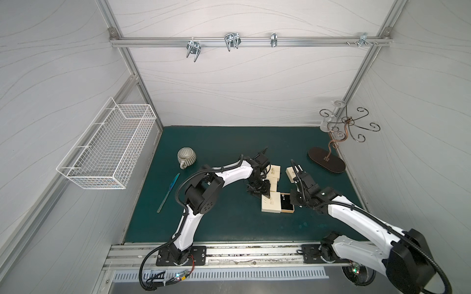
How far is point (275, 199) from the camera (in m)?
0.891
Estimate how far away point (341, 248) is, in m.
0.609
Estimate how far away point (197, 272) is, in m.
0.717
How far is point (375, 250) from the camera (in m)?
0.516
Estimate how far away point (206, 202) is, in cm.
52.4
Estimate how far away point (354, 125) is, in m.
0.814
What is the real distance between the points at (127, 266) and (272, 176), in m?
0.747
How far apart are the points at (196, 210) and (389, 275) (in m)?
0.525
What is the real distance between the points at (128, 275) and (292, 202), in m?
0.719
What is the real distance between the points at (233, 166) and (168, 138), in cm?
73.6
